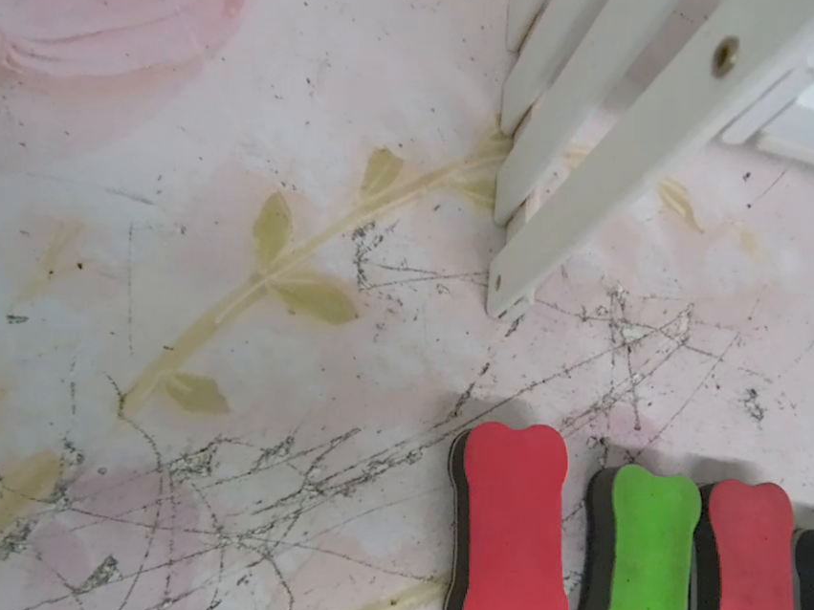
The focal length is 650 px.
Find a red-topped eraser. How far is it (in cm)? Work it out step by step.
Position in the image: (506, 601)
Opposite edges: (456, 540), (561, 540)
Size in the image = 561 − 456 = 105 px
Real size ≈ 3.6 cm
Distance from the camera = focal length × real size / size in the image = 650 × 3.6 / 105 = 22.3 cm
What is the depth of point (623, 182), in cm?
15.6
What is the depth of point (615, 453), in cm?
25.5
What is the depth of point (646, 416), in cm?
26.2
